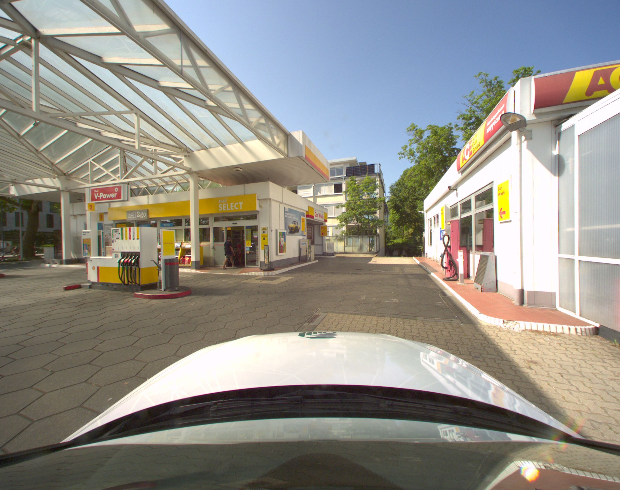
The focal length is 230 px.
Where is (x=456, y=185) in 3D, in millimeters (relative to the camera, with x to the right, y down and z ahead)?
(5756, -2305, 9379)

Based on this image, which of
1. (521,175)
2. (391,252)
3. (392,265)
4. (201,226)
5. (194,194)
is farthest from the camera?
(391,252)

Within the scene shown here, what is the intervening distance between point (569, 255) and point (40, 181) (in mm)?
26303

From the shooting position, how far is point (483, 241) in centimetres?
777

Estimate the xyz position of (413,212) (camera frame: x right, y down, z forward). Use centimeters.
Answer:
(1495, -466, 3478)

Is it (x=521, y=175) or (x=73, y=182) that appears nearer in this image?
(x=521, y=175)

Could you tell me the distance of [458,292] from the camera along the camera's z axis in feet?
19.2

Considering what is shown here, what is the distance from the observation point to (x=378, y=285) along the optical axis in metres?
7.51

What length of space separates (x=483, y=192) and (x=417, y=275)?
3.95 meters

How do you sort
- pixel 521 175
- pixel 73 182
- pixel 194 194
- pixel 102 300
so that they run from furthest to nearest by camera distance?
pixel 73 182 → pixel 194 194 → pixel 102 300 → pixel 521 175

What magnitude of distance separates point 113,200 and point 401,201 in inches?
1425

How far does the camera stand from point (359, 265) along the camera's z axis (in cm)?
1399

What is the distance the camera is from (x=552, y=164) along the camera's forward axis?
175 inches

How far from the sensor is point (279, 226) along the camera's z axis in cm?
1261

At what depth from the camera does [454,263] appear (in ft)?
26.0

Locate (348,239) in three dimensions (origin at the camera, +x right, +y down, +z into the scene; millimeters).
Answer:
(4256, -499, 28577)

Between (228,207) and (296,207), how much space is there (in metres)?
4.16

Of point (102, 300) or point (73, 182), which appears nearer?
point (102, 300)

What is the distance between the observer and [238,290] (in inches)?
281

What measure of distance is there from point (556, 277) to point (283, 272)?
877cm

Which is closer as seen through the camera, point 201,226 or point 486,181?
point 486,181

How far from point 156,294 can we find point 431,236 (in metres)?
16.0

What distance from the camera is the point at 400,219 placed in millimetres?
36612
